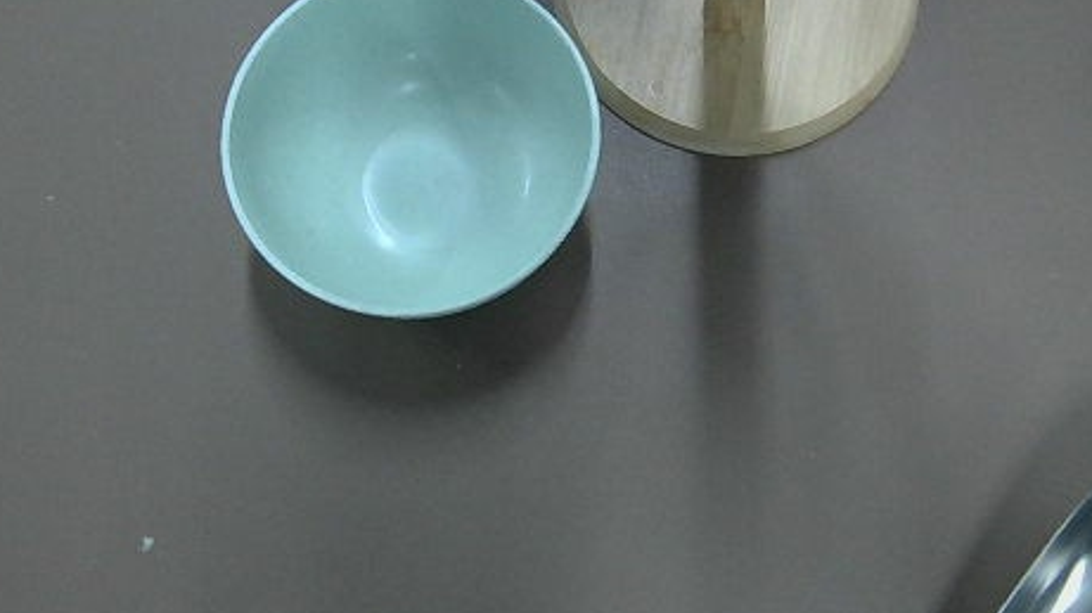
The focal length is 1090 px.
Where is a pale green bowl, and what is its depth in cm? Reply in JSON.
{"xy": [415, 126], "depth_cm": 43.6}
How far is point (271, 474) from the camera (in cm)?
41.9
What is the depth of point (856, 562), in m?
0.409
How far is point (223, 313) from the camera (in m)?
0.432
